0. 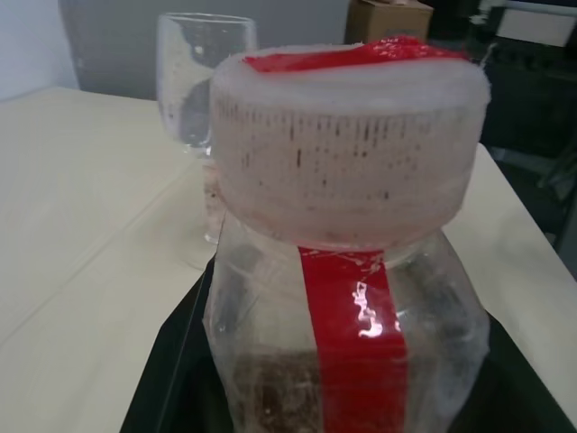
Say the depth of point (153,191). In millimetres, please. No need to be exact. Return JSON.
{"estimate_mm": 398}
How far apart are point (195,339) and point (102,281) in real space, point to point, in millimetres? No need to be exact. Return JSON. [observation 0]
{"estimate_mm": 253}
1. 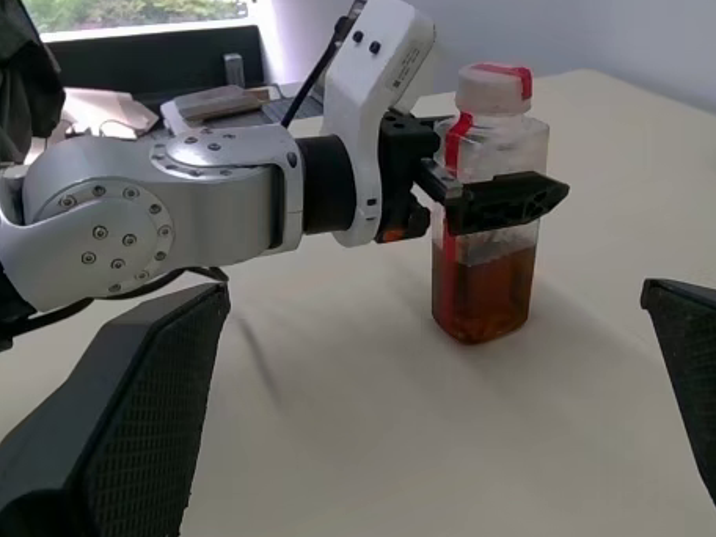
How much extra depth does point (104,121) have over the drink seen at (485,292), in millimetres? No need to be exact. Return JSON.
{"estimate_mm": 1213}
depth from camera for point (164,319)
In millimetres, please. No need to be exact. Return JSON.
{"estimate_mm": 81}
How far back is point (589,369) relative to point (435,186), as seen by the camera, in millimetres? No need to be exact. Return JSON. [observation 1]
{"estimate_mm": 60}
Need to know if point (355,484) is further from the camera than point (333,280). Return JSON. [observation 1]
{"estimate": false}
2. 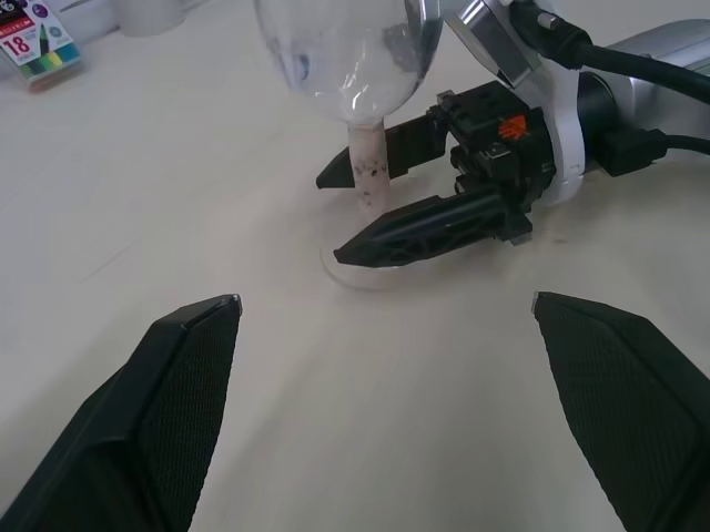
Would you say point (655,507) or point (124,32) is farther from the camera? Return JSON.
{"estimate": "point (124,32)"}
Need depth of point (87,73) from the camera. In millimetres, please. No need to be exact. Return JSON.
{"estimate_mm": 500}
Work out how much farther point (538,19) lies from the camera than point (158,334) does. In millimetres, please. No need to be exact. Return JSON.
{"estimate_mm": 74}
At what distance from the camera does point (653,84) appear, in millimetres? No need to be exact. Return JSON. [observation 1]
{"estimate_mm": 812}
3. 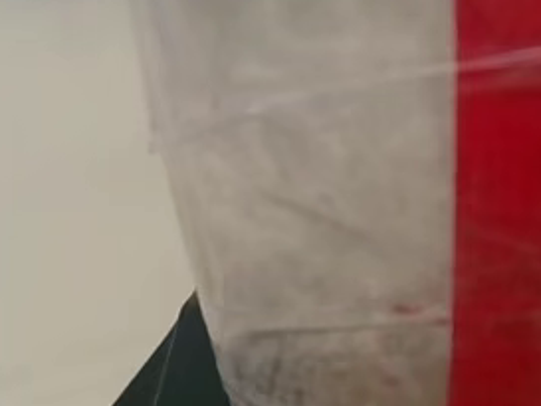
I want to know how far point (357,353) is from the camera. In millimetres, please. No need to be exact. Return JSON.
{"estimate_mm": 61}
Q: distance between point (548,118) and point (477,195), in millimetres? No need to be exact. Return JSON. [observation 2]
{"estimate_mm": 43}
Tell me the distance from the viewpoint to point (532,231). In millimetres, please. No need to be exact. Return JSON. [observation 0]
{"estimate_mm": 378}
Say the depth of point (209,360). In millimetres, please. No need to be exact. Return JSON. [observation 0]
{"estimate_mm": 58}
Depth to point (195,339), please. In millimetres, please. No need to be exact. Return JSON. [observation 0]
{"estimate_mm": 62}
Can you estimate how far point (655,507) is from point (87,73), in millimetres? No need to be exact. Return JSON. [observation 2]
{"estimate_mm": 619}
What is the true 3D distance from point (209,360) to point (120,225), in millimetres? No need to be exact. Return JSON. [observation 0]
{"estimate_mm": 323}
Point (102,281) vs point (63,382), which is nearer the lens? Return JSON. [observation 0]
{"estimate": "point (63,382)"}
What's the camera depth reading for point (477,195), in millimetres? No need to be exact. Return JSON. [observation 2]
{"estimate_mm": 188}
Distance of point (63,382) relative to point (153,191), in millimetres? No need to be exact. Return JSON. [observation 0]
{"estimate_mm": 230}
